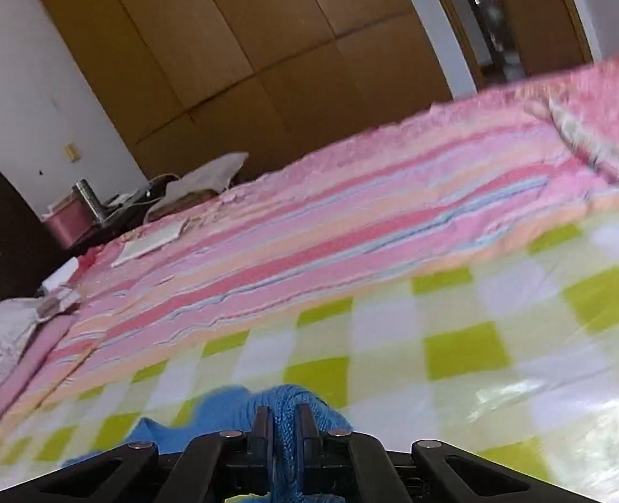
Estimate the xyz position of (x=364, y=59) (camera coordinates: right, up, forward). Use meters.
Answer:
(0.271, 0.930, 1.831)

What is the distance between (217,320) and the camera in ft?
1.550

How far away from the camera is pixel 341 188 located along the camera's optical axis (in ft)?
2.233

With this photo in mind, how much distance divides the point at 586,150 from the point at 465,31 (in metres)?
2.230

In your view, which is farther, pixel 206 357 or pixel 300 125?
pixel 300 125

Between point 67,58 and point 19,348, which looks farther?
point 67,58

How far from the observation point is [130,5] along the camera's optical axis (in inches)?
68.58

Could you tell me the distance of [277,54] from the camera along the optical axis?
6.080 ft

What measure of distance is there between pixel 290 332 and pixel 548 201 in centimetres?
29.4

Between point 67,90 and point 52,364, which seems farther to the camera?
point 67,90

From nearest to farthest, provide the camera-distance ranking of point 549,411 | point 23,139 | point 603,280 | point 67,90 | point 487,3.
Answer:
point 549,411
point 603,280
point 23,139
point 67,90
point 487,3

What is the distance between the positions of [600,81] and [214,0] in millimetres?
1724

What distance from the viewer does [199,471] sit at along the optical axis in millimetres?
74

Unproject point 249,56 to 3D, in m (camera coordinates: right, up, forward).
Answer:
(-0.276, 0.968, 1.864)

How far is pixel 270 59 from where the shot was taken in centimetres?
186.5

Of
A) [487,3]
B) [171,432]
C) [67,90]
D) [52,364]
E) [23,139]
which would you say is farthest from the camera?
[487,3]

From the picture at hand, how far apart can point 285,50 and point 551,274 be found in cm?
186.7

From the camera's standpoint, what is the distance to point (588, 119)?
0.517 meters

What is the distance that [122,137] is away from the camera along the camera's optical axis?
2.122 m

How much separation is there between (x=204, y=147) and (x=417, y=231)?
1.869 m

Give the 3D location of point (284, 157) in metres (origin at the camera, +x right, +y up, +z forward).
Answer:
(-0.122, 0.482, 2.093)

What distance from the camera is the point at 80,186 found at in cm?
135.7

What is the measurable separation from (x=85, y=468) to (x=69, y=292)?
0.940 meters
